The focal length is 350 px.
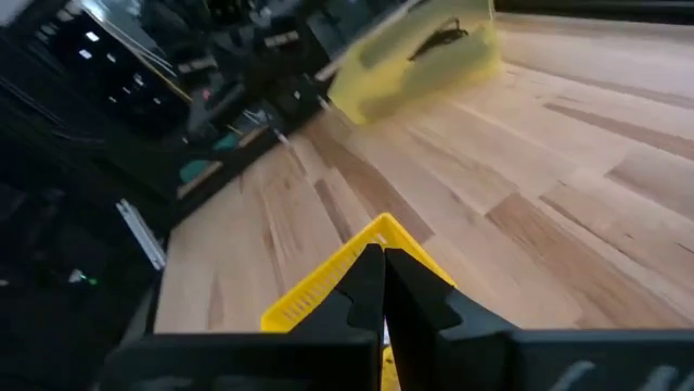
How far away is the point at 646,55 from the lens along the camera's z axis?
0.354 meters

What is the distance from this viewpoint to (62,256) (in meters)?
0.753

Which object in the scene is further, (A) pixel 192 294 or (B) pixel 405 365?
(A) pixel 192 294

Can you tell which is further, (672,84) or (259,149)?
(259,149)

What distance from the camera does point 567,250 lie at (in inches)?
10.78

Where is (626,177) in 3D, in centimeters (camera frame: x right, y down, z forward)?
(22.4, -1.7, 28.5)

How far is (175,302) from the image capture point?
21.76 inches

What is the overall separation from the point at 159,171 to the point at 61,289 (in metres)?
0.320

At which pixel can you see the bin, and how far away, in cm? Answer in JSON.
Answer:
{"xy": [412, 65], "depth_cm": 49.4}

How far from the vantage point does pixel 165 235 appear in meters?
0.749

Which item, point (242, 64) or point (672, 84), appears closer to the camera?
point (672, 84)

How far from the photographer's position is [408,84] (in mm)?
517

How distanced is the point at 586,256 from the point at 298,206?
14.78 inches

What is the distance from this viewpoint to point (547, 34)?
1.550 feet

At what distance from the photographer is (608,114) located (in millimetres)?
335

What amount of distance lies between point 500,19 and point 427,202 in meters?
0.382

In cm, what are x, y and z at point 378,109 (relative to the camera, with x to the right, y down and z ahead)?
(4.2, -14.1, 55.8)

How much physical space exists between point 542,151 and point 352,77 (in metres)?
0.382
